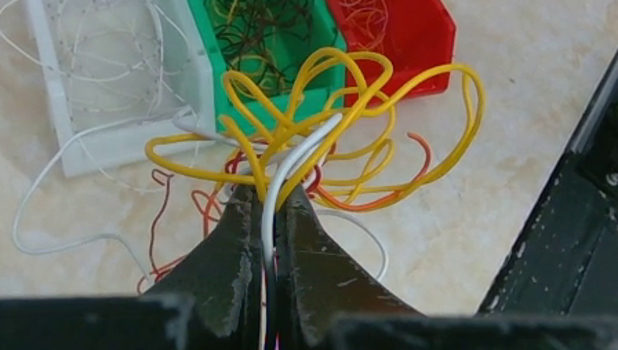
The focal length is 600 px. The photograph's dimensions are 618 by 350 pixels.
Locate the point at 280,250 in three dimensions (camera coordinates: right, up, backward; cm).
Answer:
(-0.5, -1.2, -10.2)

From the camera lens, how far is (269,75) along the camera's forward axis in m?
0.537

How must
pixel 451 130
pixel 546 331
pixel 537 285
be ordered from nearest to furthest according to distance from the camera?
pixel 546 331
pixel 537 285
pixel 451 130

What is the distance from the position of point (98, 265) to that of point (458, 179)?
13.29 inches

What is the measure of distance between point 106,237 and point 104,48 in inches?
6.74

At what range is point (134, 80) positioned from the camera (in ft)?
1.661

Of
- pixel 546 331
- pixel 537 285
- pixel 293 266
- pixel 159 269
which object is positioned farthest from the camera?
pixel 537 285

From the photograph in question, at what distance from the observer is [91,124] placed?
47.8 centimetres

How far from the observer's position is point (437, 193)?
0.569 meters

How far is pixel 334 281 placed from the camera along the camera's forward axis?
0.087 meters

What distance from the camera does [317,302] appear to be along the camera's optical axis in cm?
7.8

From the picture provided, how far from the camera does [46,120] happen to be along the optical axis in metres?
0.471

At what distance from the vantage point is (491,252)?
1.846 feet

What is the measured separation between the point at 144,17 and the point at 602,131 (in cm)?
49.2

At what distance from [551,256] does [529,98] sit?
17.9 cm

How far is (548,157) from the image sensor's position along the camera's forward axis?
2.074 ft

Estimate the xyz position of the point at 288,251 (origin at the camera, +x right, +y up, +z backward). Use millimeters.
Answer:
(-3, -12, -99)

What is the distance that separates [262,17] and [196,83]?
117 mm

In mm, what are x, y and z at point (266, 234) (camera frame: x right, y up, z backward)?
(-8, -11, -109)

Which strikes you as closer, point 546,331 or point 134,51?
point 546,331

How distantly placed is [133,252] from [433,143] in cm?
30.3

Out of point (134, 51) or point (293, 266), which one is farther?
point (134, 51)
